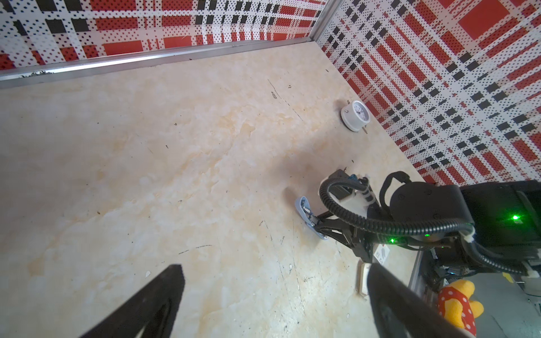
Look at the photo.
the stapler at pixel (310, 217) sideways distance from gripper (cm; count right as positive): 7.7
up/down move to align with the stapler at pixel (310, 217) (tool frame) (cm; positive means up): -17.7
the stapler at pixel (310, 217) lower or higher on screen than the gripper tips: higher
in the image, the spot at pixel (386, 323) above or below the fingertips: below
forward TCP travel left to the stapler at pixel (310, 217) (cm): 24.6
